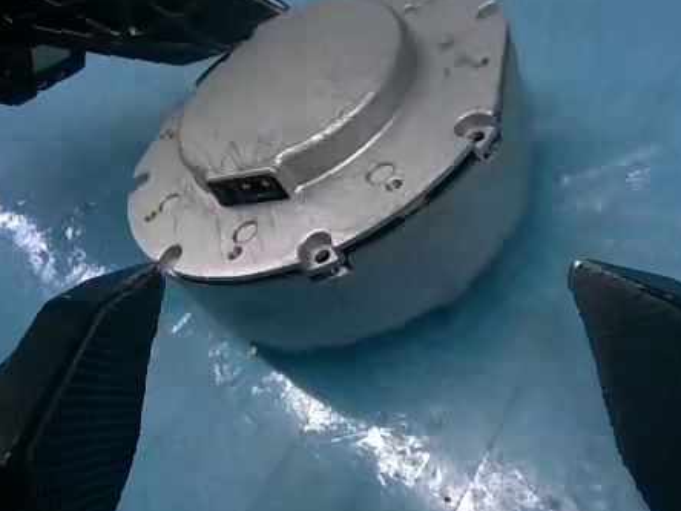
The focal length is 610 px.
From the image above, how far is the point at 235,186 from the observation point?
12.0 cm

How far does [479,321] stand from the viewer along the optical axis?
0.13m

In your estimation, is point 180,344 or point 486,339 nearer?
point 486,339

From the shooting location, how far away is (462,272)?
12.4 cm

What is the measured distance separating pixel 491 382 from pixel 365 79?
6.5 cm

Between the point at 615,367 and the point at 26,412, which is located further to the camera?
the point at 615,367

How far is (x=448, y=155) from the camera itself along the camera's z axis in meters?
0.11

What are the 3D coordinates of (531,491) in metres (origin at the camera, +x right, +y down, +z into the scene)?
(0.034, 0.042, 0.114)

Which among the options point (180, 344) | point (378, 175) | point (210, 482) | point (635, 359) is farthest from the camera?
point (180, 344)

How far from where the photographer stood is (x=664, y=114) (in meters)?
0.14

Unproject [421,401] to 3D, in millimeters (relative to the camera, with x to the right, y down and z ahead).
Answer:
(17, 30, 130)

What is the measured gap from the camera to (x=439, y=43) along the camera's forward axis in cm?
12.6

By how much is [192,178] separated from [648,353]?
0.09 metres

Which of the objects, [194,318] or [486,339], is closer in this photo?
[486,339]

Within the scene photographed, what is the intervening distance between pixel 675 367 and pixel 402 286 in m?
0.05

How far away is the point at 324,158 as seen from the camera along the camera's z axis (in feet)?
0.38

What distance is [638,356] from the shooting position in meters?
0.09

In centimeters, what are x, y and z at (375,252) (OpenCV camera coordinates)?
(0.6, -0.1, 10.9)

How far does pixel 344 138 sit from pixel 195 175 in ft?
0.11

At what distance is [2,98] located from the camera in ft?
0.53

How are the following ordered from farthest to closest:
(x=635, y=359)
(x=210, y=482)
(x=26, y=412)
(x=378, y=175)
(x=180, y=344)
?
(x=180, y=344)
(x=210, y=482)
(x=378, y=175)
(x=635, y=359)
(x=26, y=412)

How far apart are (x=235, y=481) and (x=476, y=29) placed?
0.11 meters

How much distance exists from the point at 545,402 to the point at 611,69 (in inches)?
3.44
